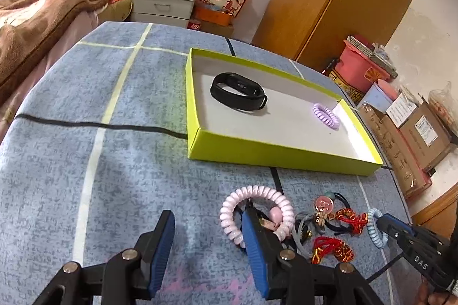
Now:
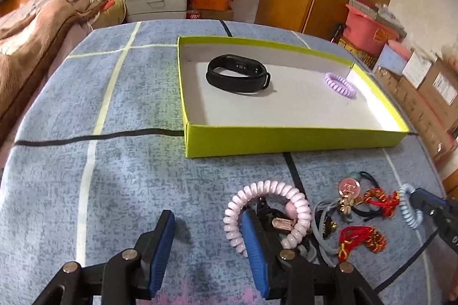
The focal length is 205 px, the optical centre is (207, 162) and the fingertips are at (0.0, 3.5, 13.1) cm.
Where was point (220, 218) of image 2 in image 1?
[215, 214]
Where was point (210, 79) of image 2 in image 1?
[213, 92]
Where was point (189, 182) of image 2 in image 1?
[190, 180]
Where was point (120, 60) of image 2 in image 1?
[131, 57]
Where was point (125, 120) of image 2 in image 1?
[133, 115]
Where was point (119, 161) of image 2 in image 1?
[126, 152]
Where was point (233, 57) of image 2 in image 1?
[237, 76]
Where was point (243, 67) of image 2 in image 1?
[244, 86]
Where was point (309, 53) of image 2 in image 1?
[302, 83]
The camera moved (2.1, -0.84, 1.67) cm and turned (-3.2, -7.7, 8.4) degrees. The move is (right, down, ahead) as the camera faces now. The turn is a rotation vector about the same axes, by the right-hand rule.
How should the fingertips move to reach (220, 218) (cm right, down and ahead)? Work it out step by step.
Same point in image 1: (215, 214)
Lens distortion: small
Without the rotation = (215, 214) rotated by (3.2, 7.7, -8.4) degrees = (249, 199)
Parallax in x = 249 − 220 = 29 px
Pixels from centre = 249 − 207 = 42 px
Depth = (focal length × move right − pixels from centre × move ahead) / parallax = (205 × 2.1 − 42 × 1.67) / 29 = (430.5 − 70.14) / 29 = 360.36 / 29 = 12.4 cm
Right of the camera = (x − centre x) × depth / focal length = (220 − 207) × 12.4 / 205 = 0.8 cm
Down from the camera = (y − centre y) × depth / focal length = (218 − 162) × 12.4 / 205 = 3.4 cm
From the fingertips = (right, down, depth) − fingertips = (0.8, 3.4, 12.4) − (0.0, 3.5, 13.1) = (0.8, -0.1, -0.7) cm
Between the fingers? yes
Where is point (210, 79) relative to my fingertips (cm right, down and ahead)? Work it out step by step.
Same point in image 1: (213, 92)
Lens distortion: small
Without the rotation = (213, 92) rotated by (3.2, 7.7, -8.4) degrees = (230, 76)
Parallax in x = 230 − 210 = 20 px
Pixels from centre = 230 − 207 = 23 px
Depth = (focal length × move right − pixels from centre × move ahead) / parallax = (205 × 2.1 − 23 × 1.67) / 20 = (430.5 − 38.41) / 20 = 392.09 / 20 = 19.6 cm
Right of the camera ≈ 0.3 cm
Down from the camera ≈ -8.5 cm
From the fingertips = (right, down, depth) − fingertips = (0.3, -8.5, 19.6) − (0.0, 3.5, 13.1) = (0.3, -12.0, 6.5) cm
Between the fingers? no
